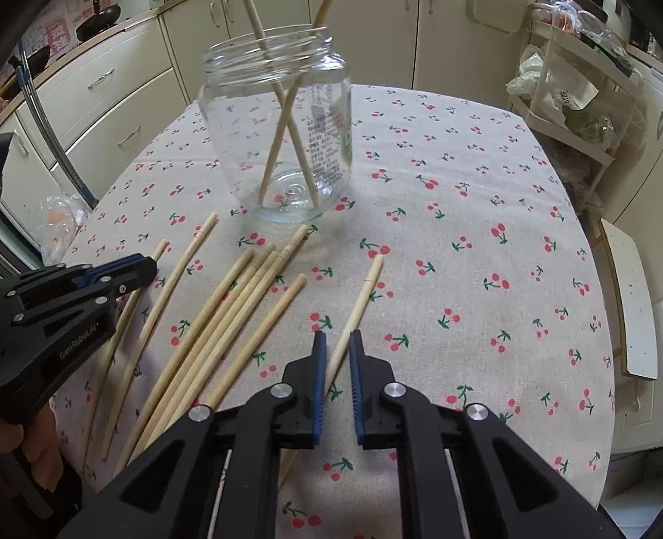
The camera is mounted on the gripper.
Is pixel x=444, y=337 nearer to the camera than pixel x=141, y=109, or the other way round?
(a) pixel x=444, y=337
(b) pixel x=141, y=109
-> a
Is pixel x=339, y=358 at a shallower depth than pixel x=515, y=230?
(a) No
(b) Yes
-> b
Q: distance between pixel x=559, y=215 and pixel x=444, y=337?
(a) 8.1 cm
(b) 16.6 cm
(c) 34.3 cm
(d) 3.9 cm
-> b
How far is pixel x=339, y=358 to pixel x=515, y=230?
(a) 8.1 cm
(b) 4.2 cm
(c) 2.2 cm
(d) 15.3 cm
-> d
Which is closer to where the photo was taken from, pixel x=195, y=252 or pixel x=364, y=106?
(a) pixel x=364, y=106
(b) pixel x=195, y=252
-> b
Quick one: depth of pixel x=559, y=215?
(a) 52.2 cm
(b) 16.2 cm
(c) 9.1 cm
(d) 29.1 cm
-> b
